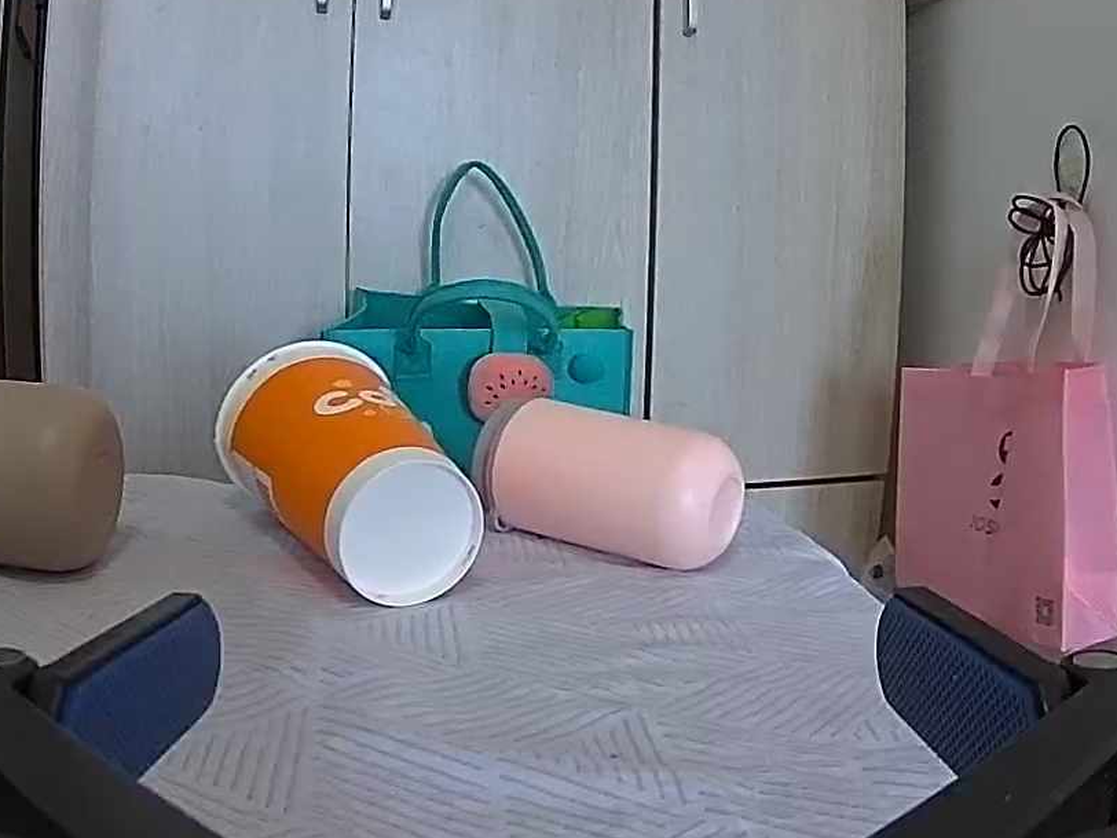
Question: Find the distance between the teal handbag seen at (429, 337) and the orange paper cup seen at (314, 431).
[1] 1189 millimetres
[2] 542 millimetres
Answer: 2

Question: Width across the pink cup seen at (627, 487), please.
[1] 246 millimetres
[2] 58 millimetres
[3] 119 millimetres
[4] 506 millimetres
Answer: 2

Question: Give me the depth of the orange paper cup seen at (314, 431).
[1] 400 millimetres
[2] 643 millimetres
Answer: 1

Question: For the orange paper cup seen at (314, 431), is its width over 46 millimetres?
[1] No
[2] Yes
Answer: 2

Question: Please identify which of the pink cup seen at (627, 487) and the pink paper bag is nearest the camera.
[1] the pink paper bag
[2] the pink cup
Answer: 2

Question: How long is it, the pink cup seen at (627, 487)?
[1] 75 millimetres
[2] 121 millimetres
Answer: 2

